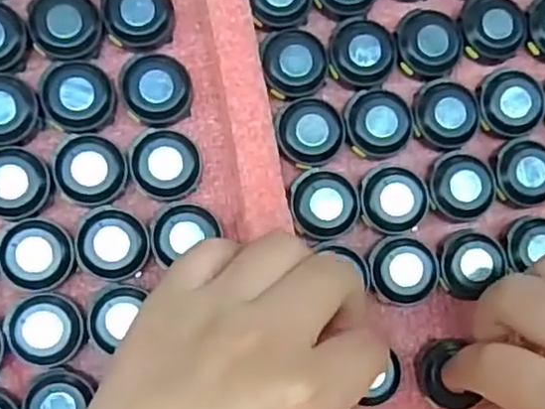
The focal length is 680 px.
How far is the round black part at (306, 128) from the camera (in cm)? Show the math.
Endpoints: (276, 132), (343, 132)
True span ≈ 2.9 cm
Span in the image = 343 - 276 = 67 px
Depth = focal length × true span / span in the image = 680 × 2.9 / 67 = 29.4 cm
